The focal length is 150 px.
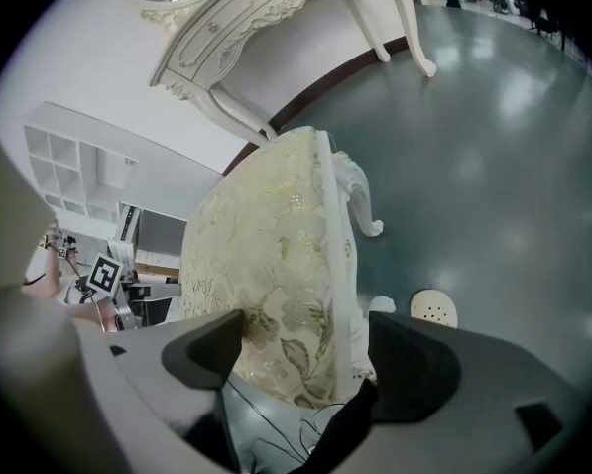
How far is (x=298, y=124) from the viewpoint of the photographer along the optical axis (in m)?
0.838

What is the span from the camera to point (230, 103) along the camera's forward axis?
0.689m

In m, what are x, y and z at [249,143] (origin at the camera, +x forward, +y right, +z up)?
(1.060, -0.376, 0.750)

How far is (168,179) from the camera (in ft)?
2.618

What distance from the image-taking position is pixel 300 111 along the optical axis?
85.5 cm

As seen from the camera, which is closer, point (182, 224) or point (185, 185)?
point (185, 185)

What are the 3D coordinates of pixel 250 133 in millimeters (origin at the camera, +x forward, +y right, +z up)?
(591, -210, 473)

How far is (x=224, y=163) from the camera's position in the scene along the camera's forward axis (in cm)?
115.6

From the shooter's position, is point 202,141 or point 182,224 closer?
point 202,141

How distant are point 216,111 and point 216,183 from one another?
77.9 centimetres

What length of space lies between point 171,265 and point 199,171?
1.022 meters

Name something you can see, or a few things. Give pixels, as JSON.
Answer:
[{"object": "cushion", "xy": [268, 239]}]

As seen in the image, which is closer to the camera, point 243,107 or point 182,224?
point 243,107

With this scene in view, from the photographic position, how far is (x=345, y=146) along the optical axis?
1.969ft

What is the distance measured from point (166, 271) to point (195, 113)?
161.5cm

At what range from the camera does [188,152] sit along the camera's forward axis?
0.953 metres

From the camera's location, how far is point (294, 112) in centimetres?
88.5

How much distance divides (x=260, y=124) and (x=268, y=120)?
12.0 cm
